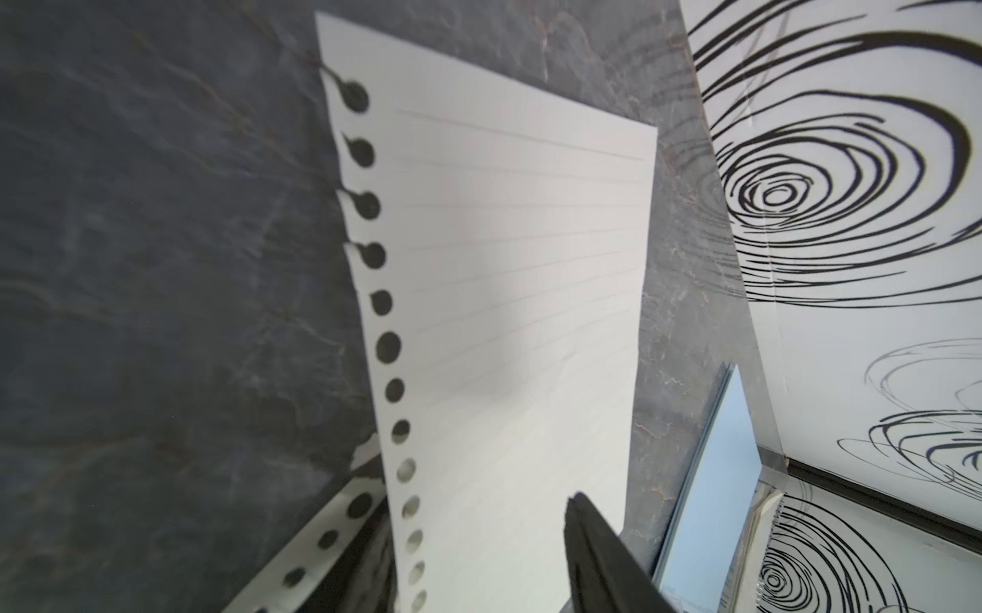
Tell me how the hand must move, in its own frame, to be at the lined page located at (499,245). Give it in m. Move 0.003m right, 0.057m up and 0.039m forward.
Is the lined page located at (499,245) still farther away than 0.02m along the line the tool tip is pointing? Yes
